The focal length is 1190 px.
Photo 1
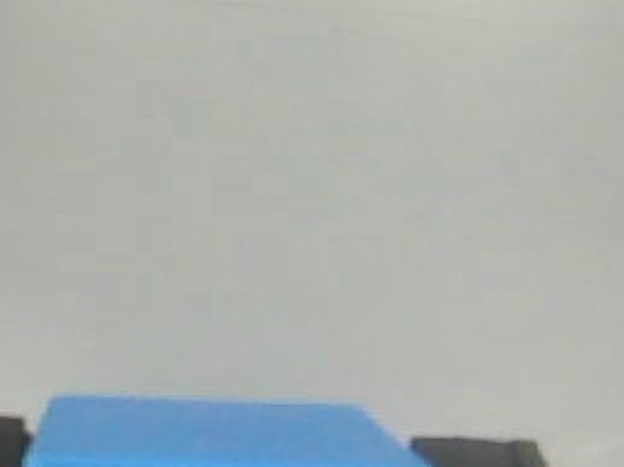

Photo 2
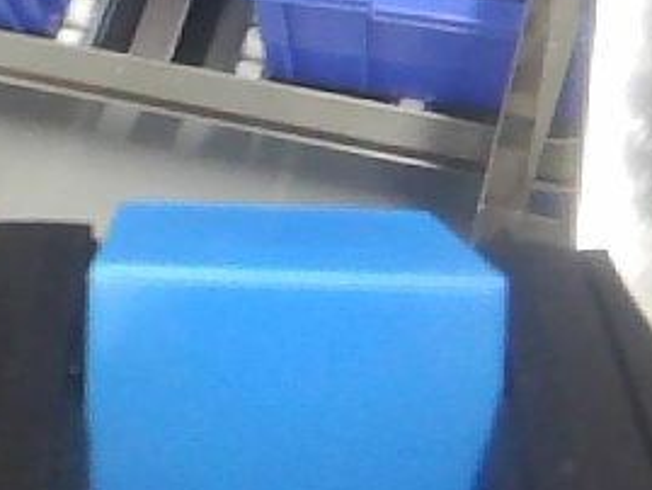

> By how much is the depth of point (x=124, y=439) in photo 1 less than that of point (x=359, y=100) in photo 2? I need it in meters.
0.84 m
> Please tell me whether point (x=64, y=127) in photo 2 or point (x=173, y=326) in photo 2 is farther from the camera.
point (x=64, y=127) in photo 2
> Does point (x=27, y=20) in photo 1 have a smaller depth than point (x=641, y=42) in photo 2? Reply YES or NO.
NO
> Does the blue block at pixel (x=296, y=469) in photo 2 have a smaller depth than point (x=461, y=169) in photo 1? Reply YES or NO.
YES
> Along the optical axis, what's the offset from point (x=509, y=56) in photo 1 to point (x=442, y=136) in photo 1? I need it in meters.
-0.48 m
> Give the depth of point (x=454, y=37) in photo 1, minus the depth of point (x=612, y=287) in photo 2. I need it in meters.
1.54 m
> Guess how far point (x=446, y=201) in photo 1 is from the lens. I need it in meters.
1.14 m
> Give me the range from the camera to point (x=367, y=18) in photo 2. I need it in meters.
0.84 m
